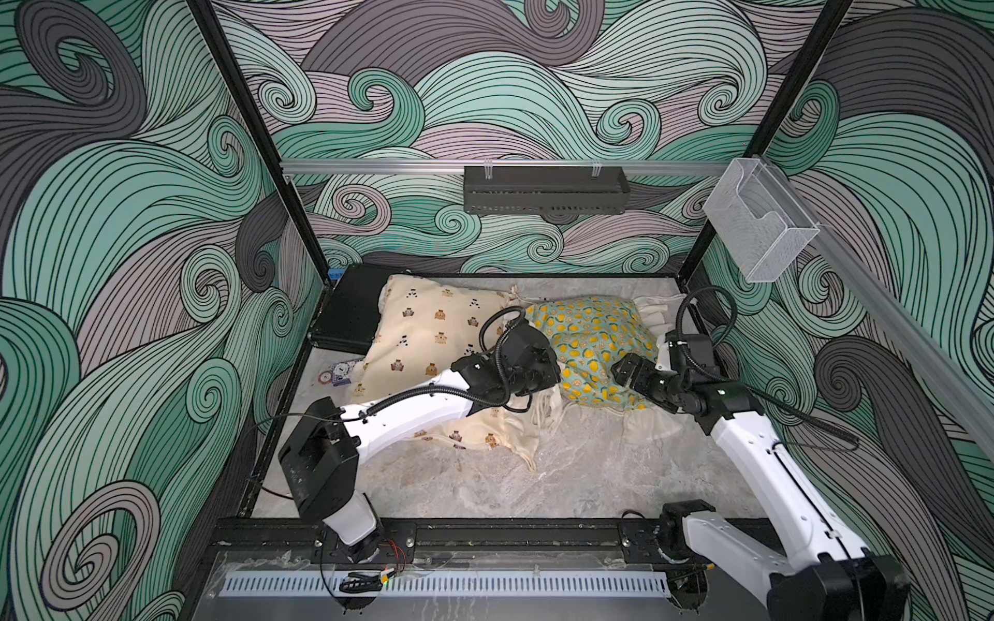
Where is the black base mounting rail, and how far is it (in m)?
(442, 542), 0.762 m
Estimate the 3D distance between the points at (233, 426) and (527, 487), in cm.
66.1
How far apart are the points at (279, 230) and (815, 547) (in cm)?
119.0
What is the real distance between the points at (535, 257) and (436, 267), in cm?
33.1
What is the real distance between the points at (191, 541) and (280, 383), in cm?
38.8
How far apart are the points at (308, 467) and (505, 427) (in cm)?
51.3
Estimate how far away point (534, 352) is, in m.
0.600
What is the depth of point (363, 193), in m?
1.058
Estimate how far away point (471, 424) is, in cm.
85.8
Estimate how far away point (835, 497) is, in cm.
73.7
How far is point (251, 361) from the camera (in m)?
0.897
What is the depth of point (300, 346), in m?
1.116
